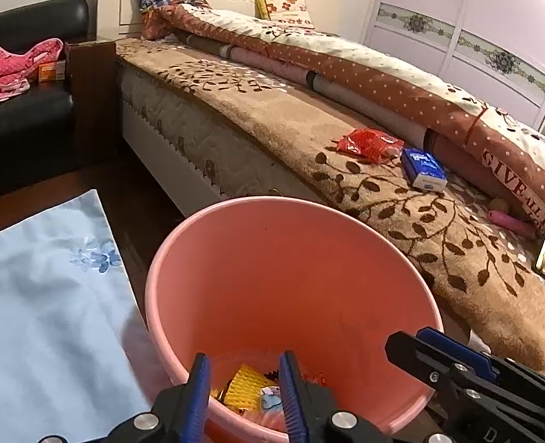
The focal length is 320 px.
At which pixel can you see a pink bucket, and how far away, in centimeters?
(291,262), 32.1 centimeters

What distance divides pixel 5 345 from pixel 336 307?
312 mm

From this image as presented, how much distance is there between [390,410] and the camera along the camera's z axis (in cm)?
19.0

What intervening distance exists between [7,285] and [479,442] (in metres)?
0.315

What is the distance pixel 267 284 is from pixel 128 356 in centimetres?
17.3

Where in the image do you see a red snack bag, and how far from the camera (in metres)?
[369, 143], 0.467 metres

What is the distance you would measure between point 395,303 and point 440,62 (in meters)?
2.712

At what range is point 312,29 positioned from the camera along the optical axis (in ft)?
6.161

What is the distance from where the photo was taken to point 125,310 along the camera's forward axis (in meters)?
0.226

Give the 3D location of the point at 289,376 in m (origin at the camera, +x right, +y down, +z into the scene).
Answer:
(0.006, 0.049, 0.093)

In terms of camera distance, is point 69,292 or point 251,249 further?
point 251,249

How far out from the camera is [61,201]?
1020 mm

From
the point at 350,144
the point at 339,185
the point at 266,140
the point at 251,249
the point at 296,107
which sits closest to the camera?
the point at 251,249

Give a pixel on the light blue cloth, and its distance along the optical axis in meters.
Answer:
(6, 324), 0.170 meters

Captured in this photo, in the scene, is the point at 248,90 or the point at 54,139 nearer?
the point at 248,90

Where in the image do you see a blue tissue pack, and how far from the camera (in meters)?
(423,169), 0.431 meters

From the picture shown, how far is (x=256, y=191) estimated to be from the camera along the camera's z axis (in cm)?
60.4

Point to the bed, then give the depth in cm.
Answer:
(431,200), 42.0 cm

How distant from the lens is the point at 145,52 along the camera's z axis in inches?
40.39

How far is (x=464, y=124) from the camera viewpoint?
456mm

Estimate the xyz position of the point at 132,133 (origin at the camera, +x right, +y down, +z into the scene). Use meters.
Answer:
(-0.526, -0.359, 1.124)

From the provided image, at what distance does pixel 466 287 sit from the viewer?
1.045ft

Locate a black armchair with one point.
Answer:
[11,101]
